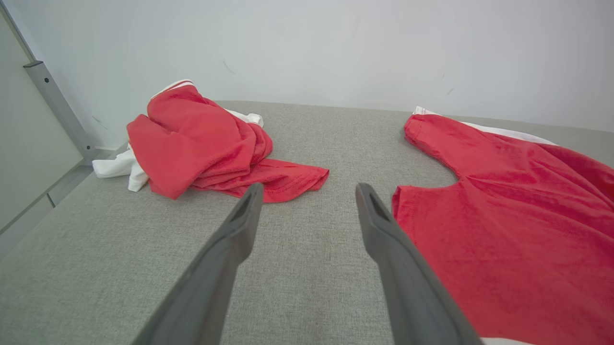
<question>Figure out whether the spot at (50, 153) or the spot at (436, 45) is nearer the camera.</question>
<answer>The spot at (436, 45).</answer>
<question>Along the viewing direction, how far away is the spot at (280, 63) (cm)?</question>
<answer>56.0 cm.</answer>
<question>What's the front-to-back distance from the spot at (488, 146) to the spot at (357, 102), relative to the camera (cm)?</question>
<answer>28.1 cm.</answer>
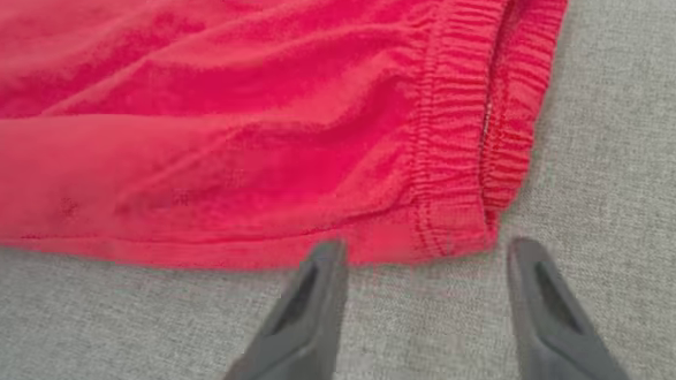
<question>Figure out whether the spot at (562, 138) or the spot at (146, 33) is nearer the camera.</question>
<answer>The spot at (562, 138).</answer>
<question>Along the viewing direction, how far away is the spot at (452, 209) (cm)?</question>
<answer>14.8 cm.</answer>
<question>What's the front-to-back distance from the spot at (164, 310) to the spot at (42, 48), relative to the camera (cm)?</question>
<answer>6.5 cm.</answer>
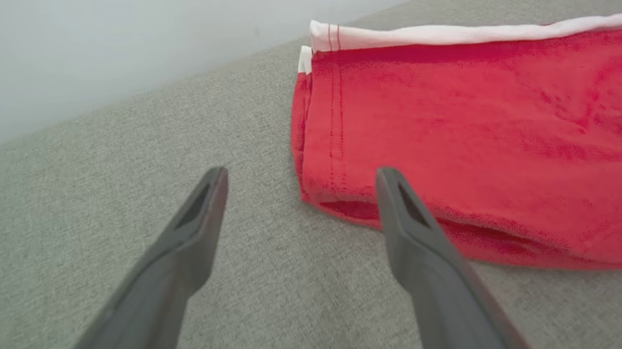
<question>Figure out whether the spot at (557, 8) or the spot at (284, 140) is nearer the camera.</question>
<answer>The spot at (284, 140).</answer>
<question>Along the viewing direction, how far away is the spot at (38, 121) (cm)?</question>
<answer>35.5 cm.</answer>
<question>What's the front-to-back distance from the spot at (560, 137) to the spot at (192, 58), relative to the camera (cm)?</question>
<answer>22.6 cm.</answer>
